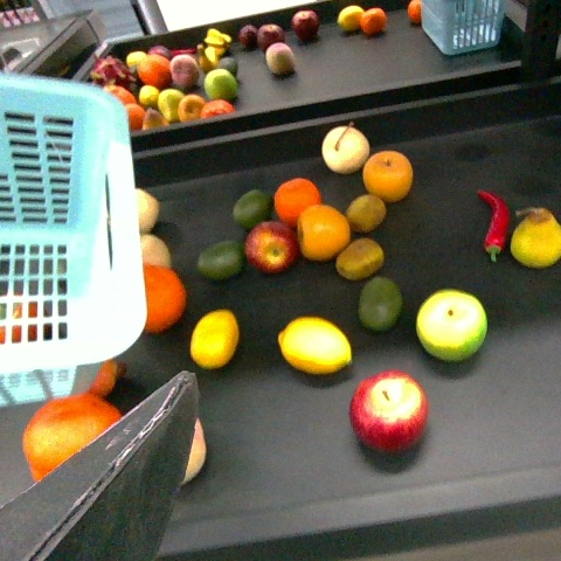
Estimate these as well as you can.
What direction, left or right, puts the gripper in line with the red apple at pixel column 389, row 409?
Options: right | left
right
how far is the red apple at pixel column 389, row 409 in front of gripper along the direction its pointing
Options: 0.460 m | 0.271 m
0.271 m
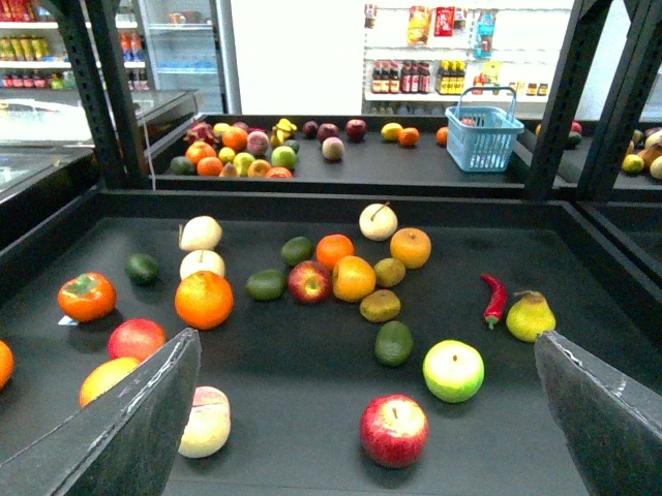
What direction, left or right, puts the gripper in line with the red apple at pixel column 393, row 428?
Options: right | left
right
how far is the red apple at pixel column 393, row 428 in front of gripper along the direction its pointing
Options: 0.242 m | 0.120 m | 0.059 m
0.242 m
